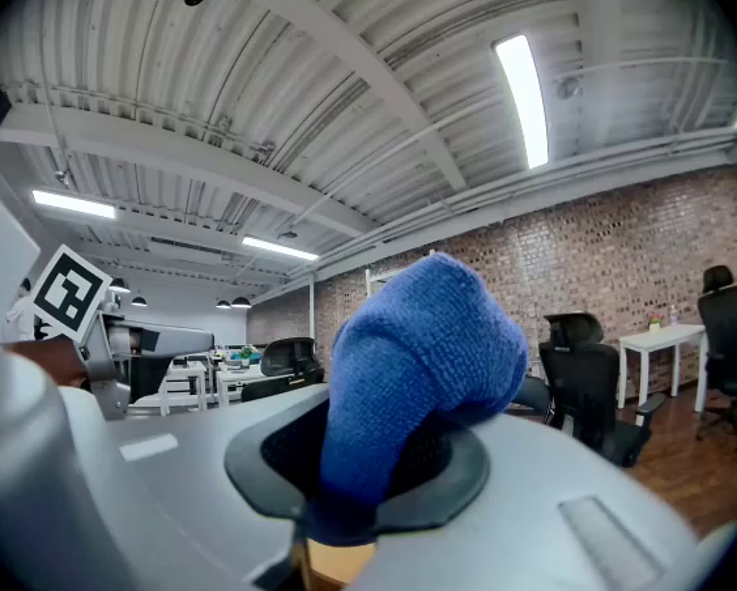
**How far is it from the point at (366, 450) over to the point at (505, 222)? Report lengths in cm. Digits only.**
280.3

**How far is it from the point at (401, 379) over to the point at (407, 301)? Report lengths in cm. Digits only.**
2.8

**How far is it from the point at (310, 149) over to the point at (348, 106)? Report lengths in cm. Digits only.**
59.7

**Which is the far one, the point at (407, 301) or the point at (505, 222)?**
point at (505, 222)

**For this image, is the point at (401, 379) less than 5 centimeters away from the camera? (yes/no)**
no

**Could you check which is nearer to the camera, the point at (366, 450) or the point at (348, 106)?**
point at (366, 450)

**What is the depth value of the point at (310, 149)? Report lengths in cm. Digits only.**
164.5

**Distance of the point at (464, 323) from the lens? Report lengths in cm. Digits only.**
6.7

